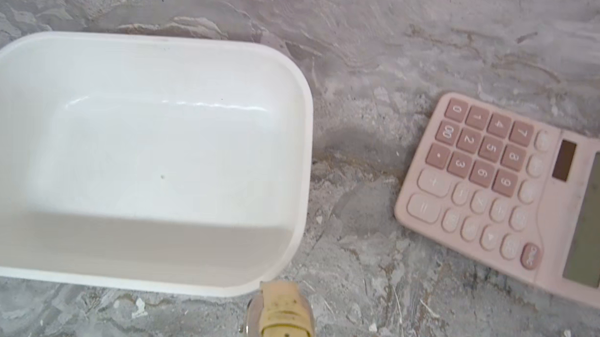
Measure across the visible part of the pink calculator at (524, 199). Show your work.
Actual span ≈ 12.0 cm
Opposite edges: (501, 271), (549, 125)
Span in pixels = √((549 - 501)² + (271 - 125)²) = 154 px
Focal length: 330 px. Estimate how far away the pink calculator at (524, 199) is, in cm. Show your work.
Depth = focal length · actual span / span in pixels = 330 · 12.0 / 154 = 25.7 cm
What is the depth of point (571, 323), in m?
0.25
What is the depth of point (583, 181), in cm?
24.5
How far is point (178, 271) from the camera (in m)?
0.26
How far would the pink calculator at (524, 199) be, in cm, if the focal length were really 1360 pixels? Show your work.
Depth = focal length · actual span / span in pixels = 1360 · 12.0 / 154 = 106.0 cm
